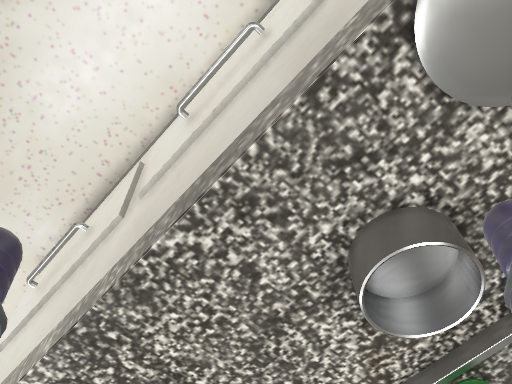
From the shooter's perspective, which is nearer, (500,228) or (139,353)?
(500,228)

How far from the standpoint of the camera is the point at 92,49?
1270mm

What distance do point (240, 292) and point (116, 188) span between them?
0.873 metres

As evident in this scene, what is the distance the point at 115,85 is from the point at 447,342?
3.548ft

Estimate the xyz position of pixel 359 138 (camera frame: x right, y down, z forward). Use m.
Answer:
(0.088, -0.045, 0.412)

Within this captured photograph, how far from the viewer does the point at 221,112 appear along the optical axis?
0.920 meters

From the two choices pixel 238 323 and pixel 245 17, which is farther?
pixel 245 17

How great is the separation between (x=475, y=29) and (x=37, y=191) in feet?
4.568

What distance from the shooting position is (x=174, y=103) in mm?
1348

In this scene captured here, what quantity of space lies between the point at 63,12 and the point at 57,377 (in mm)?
979

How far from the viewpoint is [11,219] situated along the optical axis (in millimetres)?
1521

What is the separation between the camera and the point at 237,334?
0.522 m

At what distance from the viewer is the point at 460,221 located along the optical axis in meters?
0.457

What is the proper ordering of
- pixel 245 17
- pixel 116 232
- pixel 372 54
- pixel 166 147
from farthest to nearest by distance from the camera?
1. pixel 245 17
2. pixel 166 147
3. pixel 116 232
4. pixel 372 54

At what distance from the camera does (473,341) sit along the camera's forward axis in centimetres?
52.7

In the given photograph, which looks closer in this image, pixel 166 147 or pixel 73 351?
pixel 73 351

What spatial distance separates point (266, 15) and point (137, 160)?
1.783 feet

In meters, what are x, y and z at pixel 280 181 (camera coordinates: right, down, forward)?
(0.022, -0.009, 0.430)

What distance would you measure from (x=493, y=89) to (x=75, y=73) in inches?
45.68

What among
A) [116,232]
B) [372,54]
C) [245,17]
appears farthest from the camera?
[245,17]

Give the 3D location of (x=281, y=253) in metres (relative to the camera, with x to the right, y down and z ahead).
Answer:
(0.025, 0.059, 0.470)

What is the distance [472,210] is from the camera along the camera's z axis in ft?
1.479

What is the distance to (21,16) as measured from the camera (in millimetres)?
1225
